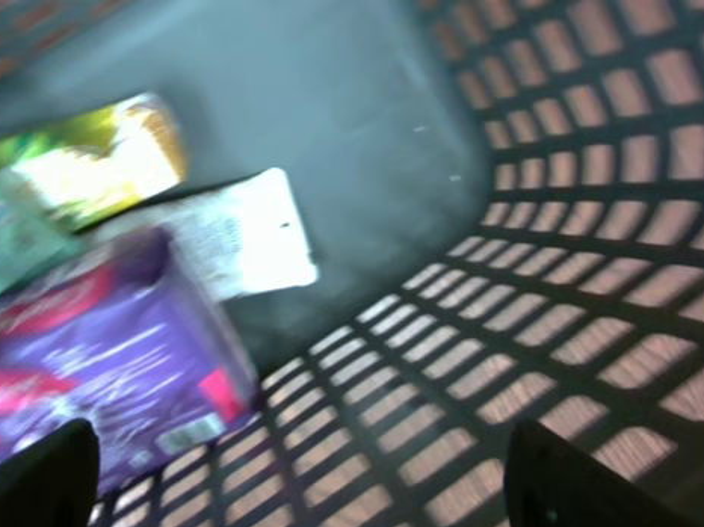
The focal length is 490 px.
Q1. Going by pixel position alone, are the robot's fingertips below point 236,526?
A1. no

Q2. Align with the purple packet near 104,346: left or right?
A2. left

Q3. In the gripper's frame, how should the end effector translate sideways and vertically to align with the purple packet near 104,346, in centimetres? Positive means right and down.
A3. -8.2, 5.1

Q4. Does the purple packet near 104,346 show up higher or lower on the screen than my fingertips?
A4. higher

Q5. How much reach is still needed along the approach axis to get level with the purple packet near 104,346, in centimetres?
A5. 10.7

